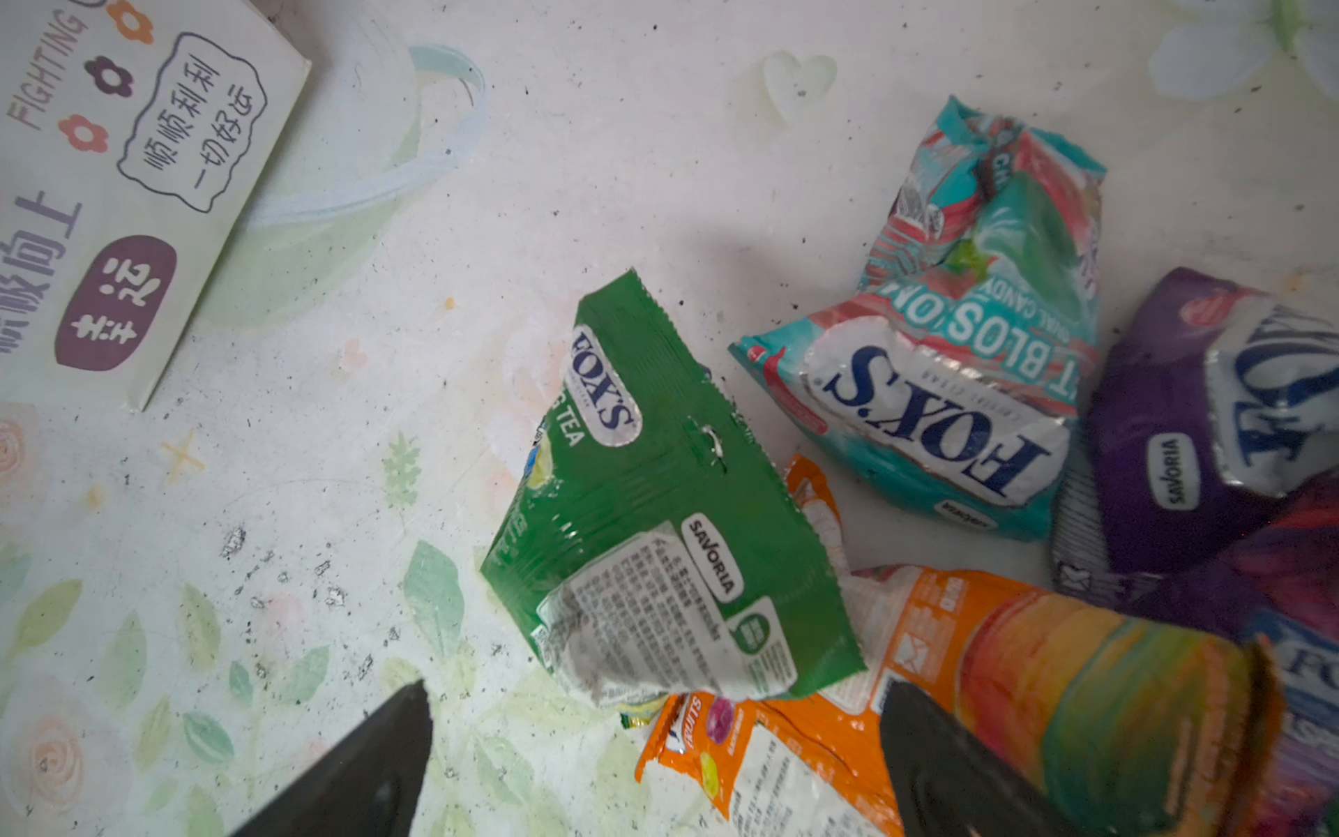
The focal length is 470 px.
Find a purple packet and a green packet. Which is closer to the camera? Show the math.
Purple packet: at (1197, 443), depth ~ 14.1 cm
Green packet: at (657, 570), depth ~ 11.6 cm
Depths: 11.6 < 14.1
Closer: green packet
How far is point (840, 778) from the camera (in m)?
0.134
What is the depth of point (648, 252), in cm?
22.4
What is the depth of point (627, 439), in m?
0.128
